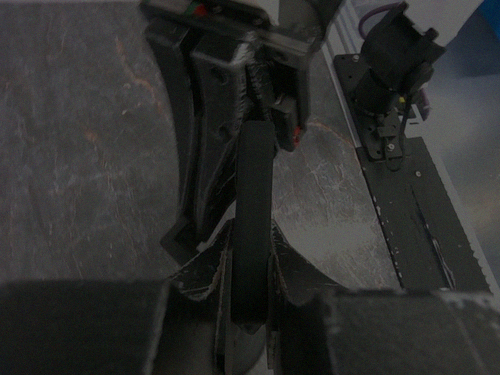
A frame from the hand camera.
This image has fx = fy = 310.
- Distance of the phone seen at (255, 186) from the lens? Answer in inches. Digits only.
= 4.2
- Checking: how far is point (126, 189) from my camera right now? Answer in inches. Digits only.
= 15.3
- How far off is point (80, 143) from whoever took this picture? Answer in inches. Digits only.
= 16.0
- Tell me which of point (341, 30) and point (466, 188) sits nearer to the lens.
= point (466, 188)
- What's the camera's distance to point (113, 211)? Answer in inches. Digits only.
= 14.8
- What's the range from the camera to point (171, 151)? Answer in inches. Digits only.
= 16.4
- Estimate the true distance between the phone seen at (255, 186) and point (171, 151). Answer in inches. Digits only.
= 13.2
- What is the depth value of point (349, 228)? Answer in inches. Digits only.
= 15.8
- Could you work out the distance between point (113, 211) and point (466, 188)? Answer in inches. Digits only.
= 19.2
